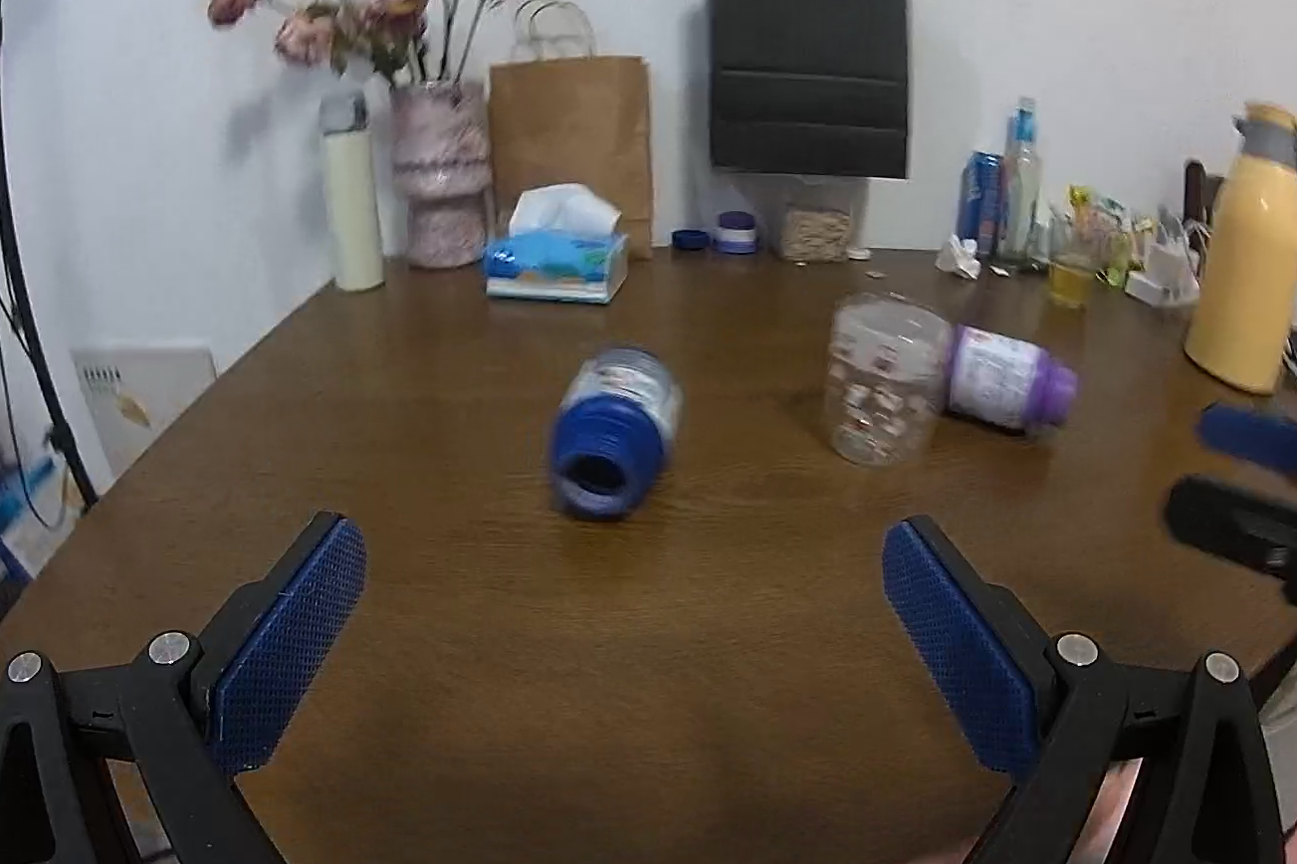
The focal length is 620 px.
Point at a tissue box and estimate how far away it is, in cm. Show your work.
Pixel: (529, 265)
Edge pixels: (553, 299), (557, 231)
Apparent size = √((557 - 553)² + (299 - 231)²) = 68 px
Real size ≈ 7.1 cm
Depth = focal length · real size / apparent size = 620 · 7.1 / 68 = 64.7 cm
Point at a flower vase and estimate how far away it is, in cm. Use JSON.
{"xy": [440, 121], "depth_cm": 67.8}
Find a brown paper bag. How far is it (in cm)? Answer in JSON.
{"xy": [562, 117], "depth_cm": 74.3}
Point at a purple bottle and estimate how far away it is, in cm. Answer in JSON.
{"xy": [1004, 382], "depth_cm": 35.9}
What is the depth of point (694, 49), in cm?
75.8
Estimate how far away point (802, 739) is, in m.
0.188
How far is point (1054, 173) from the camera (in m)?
0.815
